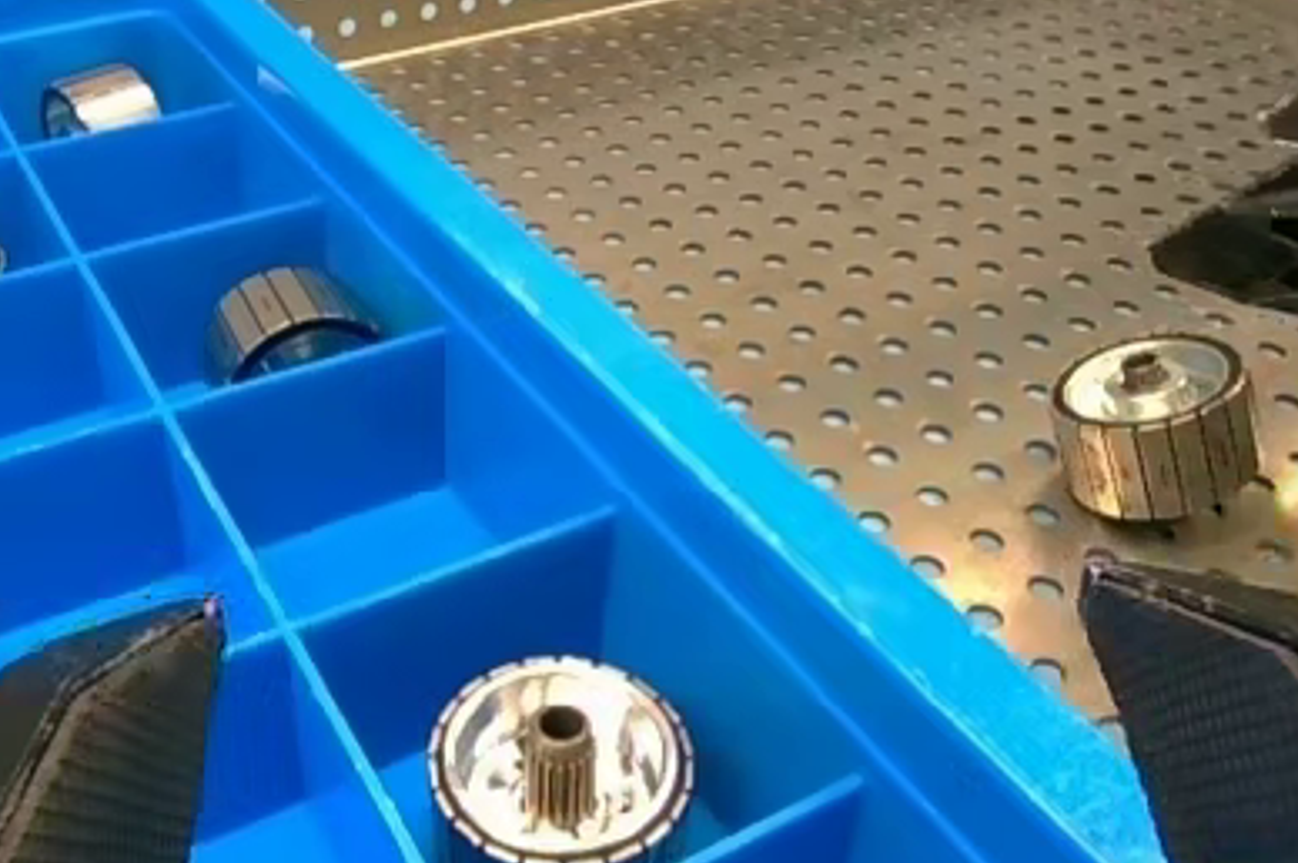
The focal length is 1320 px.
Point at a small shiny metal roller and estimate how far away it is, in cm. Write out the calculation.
Location: (98, 102)
Edges: (42, 110), (153, 88)
Size in pixels = √((153 - 42)² + (110 - 88)²) = 113 px
Physical size ≈ 2.8 cm
Distance = focal length · physical size / size in pixels = 1320 · 2.8 / 113 = 32.7 cm
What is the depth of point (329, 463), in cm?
23.2
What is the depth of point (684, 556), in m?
0.18
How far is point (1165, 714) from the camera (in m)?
0.09
